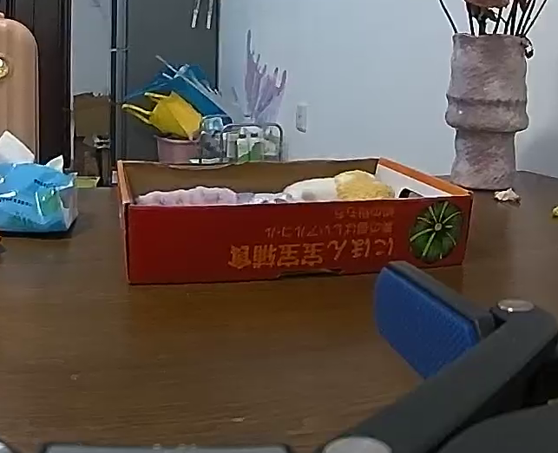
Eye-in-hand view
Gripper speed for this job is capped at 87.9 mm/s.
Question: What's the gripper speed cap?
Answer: 87.9 mm/s

Question: How far is it from the red cardboard box at (294,238) over to the wooden table at (173,355) (m)?
Answer: 0.181 m.

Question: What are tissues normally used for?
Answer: They are used for wiping hands, faces or small spills.

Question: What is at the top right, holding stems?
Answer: It is a textured, pinkish-grey vase.

Question: depth of the red cardboard box at (294,238)
(Unit: m)
Answer: 0.566 m.

Question: Which is farther out, the spot at pixel (154,384) or the spot at pixel (329,249)?
Answer: The spot at pixel (329,249).

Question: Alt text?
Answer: An open red box with soft-looking items inside sits on a brown wooden table.

Question: Which of the wooden table at (173,355) and the spot at pixel (364,304) is at the front, depth-wise?
Answer: The wooden table at (173,355).

